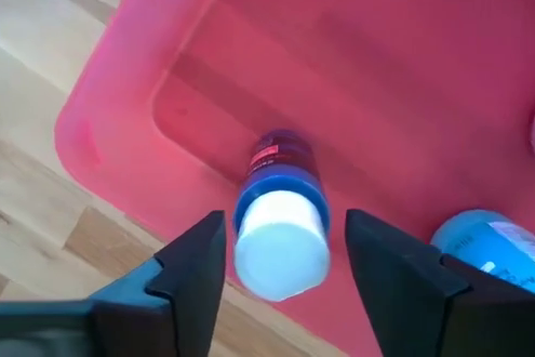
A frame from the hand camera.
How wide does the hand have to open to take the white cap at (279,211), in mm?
approximately 25 mm
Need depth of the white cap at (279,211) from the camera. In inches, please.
approximately 3.8 in
